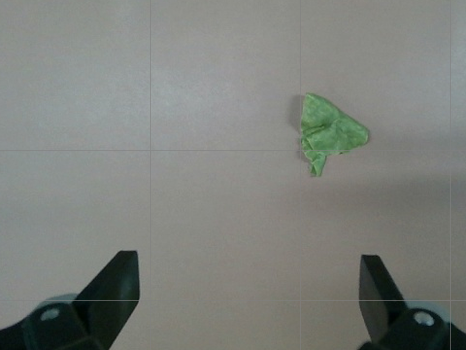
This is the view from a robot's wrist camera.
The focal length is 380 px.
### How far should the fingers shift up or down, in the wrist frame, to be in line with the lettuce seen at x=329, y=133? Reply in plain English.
I'd say 0.9 inches up.

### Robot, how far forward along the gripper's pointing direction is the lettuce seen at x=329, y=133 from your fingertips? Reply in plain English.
Approximately 15.8 inches.

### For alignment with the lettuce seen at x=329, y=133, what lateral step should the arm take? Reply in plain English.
Probably 3.6 inches right.

